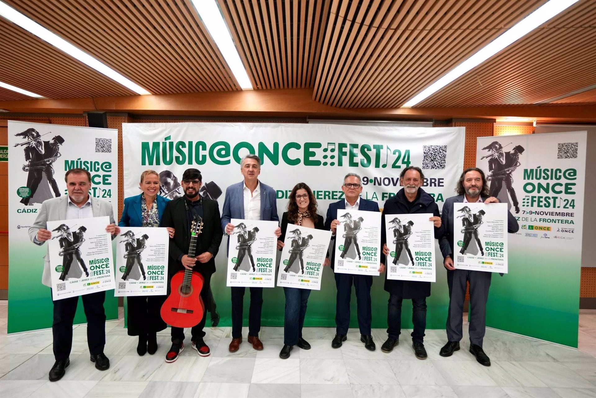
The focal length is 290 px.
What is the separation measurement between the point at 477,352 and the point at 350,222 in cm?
200

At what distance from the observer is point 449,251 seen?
326 centimetres

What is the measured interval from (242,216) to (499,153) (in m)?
3.52

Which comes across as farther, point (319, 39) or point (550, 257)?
point (550, 257)

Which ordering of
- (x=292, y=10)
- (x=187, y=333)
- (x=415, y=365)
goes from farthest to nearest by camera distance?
(x=187, y=333) > (x=415, y=365) > (x=292, y=10)

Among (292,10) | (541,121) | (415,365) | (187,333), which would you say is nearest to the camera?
(292,10)

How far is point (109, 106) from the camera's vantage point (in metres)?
4.74

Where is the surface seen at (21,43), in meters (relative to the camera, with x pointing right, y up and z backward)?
(-2.86, 1.61, -3.05)

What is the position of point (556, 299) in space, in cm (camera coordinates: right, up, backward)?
(328, -128, -374)

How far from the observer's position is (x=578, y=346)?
148 inches

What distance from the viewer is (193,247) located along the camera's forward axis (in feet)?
9.70

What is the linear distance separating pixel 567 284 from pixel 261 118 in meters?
4.86

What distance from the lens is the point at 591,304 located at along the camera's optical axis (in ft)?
16.2

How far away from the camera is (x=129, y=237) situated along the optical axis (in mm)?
3004

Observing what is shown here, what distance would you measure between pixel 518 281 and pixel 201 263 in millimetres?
4089

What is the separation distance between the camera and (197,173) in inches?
117

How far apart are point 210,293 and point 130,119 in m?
3.32

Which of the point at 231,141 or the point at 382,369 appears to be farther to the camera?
the point at 231,141

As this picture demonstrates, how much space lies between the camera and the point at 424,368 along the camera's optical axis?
119 inches

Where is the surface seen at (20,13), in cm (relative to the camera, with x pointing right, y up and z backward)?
(-242, 162, -258)

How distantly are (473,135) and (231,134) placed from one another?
13.2 feet

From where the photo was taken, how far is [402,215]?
10.5ft

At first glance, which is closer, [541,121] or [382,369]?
[382,369]
